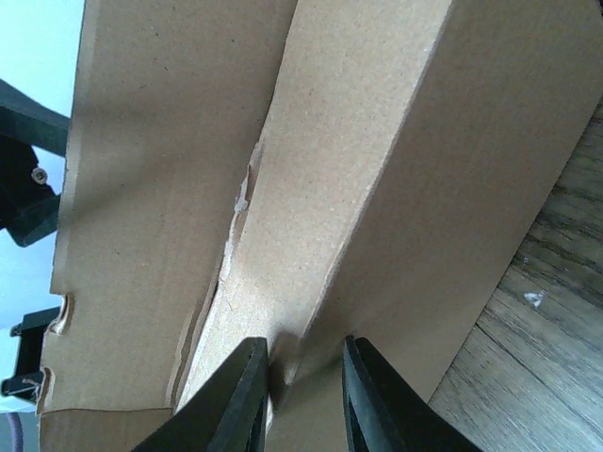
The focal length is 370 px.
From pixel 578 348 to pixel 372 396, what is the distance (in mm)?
91

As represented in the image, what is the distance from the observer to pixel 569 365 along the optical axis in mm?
115

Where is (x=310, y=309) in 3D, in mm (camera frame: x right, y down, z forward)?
(2, 18, 81)

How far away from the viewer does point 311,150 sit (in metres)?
0.088

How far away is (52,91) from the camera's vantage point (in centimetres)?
48.2

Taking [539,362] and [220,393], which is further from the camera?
[539,362]

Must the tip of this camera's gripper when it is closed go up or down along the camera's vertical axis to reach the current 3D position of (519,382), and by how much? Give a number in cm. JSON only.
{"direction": "down", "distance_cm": 2.0}

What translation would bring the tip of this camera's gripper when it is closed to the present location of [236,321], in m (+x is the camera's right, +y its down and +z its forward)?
(-0.021, -0.004, 0.020)

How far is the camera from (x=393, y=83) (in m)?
0.067

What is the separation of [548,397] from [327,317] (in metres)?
0.091

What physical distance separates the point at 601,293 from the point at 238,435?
0.376ft

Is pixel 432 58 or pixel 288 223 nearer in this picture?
pixel 432 58

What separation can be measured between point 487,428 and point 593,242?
0.076 meters

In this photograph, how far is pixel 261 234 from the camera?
0.107 m

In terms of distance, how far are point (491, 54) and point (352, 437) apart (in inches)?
3.35

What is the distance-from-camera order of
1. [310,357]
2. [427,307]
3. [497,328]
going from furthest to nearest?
[497,328], [427,307], [310,357]

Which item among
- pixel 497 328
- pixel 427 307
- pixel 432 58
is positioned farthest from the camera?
pixel 497 328

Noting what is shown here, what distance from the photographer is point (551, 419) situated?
0.386 feet

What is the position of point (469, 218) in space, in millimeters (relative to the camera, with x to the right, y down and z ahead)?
(45, -2, 96)

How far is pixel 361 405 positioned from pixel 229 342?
0.058 m

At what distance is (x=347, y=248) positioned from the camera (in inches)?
2.96

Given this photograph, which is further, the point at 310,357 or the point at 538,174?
the point at 538,174

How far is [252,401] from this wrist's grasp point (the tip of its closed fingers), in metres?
0.023

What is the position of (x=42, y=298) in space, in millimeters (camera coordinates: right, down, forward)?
(-407, 114, 576)

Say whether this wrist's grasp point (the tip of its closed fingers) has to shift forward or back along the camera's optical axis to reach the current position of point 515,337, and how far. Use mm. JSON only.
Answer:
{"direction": "forward", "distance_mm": 35}

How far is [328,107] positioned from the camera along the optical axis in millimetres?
83

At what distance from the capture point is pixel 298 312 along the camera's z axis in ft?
0.280
